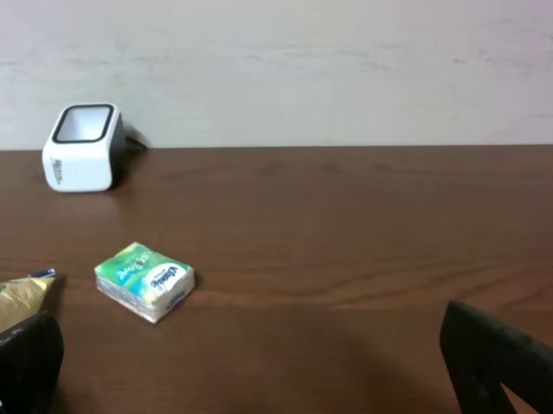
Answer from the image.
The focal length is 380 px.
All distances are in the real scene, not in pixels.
The direct distance between the spot at pixel (x=134, y=261) and the spot at pixel (x=422, y=334) works out to 239 millimeters.
The range from the camera to the spot at pixel (x=100, y=227) is 411 millimeters.
The camera's distance to the spot at pixel (x=422, y=334) comes out to 297 millimeters.
The front-to-back separation from the spot at pixel (x=22, y=382) back to the spot at pixel (x=275, y=107) is 503 millimeters.
The distance of the spot at pixel (x=409, y=255) from the spot at pixel (x=237, y=76) is about 351 millimeters.
Along the camera's viewing axis, the spot at pixel (x=134, y=261) is 311 millimeters out.
